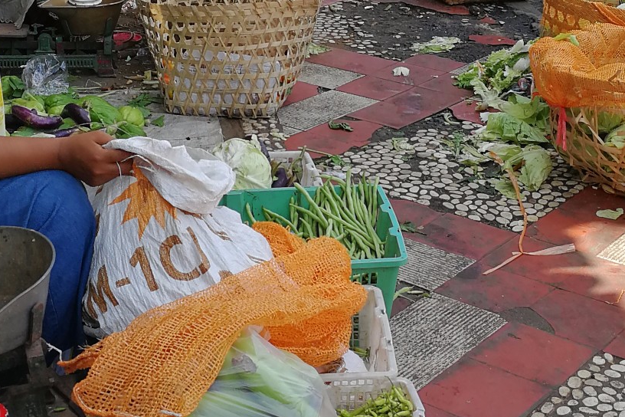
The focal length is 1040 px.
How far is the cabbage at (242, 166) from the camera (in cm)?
355.3
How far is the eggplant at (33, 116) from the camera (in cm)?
377.9
